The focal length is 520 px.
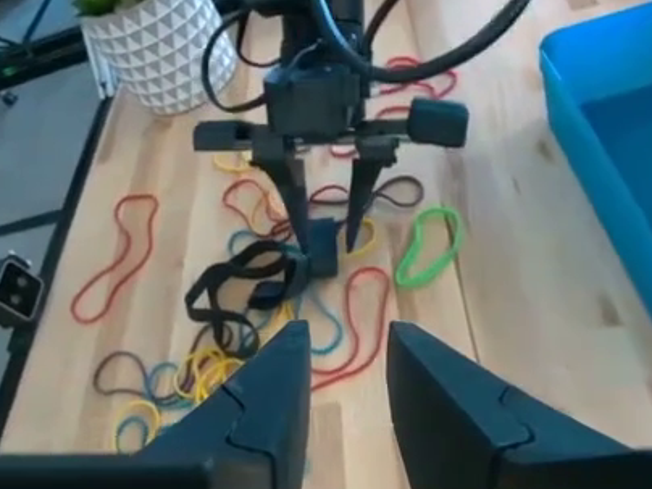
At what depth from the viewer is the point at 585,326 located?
1.060 feet

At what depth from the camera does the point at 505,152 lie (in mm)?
422

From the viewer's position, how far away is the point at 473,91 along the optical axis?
0.475 meters

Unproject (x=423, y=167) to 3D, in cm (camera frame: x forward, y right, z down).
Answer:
(43.8, 8.0, -6.3)

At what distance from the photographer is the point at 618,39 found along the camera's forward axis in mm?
392

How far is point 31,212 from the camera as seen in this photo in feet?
6.727

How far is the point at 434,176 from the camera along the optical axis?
428 mm

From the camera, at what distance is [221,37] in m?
0.583

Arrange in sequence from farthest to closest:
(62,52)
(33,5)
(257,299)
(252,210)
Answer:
1. (33,5)
2. (62,52)
3. (252,210)
4. (257,299)

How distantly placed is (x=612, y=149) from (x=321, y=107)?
22.9 cm

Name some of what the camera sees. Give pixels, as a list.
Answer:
- black band (242, 286)
- bin (633, 181)

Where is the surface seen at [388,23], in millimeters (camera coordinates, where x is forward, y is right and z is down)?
(575, 67, -238)

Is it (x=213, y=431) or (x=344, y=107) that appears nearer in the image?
(x=213, y=431)

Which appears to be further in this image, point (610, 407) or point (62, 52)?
point (62, 52)

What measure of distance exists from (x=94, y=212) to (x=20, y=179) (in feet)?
6.642

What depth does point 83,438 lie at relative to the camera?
0.375 meters

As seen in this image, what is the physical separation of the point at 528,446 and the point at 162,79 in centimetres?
56.5

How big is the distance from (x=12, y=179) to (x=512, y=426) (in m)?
2.600
